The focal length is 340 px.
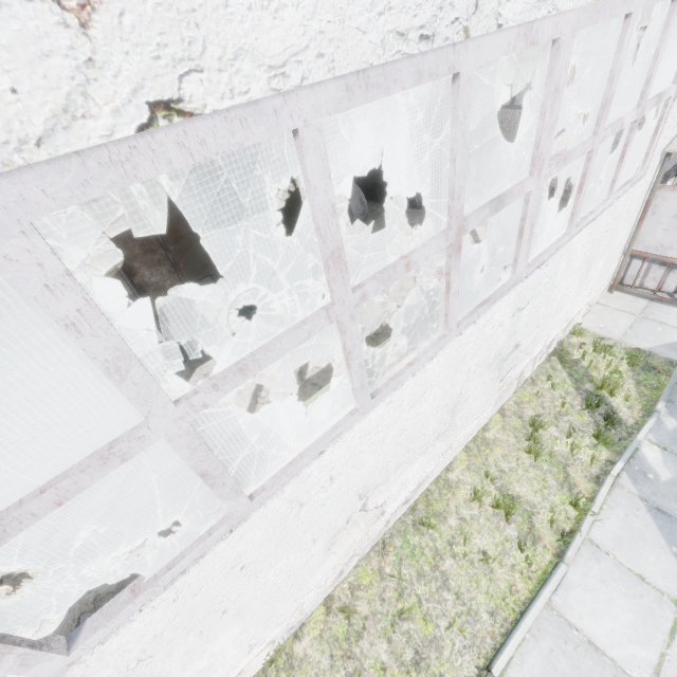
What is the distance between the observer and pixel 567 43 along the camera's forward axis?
277 centimetres

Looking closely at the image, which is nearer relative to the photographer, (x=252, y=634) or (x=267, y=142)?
(x=252, y=634)

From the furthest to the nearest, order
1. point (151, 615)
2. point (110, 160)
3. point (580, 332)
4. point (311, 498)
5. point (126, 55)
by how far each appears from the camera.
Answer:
1. point (580, 332)
2. point (311, 498)
3. point (151, 615)
4. point (110, 160)
5. point (126, 55)

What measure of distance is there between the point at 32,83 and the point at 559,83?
12.2 feet

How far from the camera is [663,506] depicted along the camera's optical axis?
14.8ft

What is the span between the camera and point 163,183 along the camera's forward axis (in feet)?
24.1

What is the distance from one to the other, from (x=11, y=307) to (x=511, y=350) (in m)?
16.8

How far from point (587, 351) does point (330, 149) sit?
360 inches

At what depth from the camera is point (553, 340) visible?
21.3ft

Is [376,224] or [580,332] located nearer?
[580,332]

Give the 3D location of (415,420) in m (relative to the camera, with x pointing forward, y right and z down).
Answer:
(3.88, 0.88, 0.94)

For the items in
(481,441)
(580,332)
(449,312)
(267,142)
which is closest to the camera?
(449,312)

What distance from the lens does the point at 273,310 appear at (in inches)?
372

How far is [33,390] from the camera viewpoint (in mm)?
8617

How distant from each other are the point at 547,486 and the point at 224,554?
4.58 metres

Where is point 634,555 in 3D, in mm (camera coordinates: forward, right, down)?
(4168, 3640, 2677)

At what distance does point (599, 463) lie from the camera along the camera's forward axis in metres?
5.04

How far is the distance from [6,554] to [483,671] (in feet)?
23.6

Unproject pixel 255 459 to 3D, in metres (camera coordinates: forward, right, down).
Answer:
(6.00, -1.47, 2.15)

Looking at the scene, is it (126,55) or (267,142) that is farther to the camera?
(267,142)

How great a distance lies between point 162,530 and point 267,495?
12.7 ft

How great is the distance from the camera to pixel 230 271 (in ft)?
28.4

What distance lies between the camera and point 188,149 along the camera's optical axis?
4.52 ft
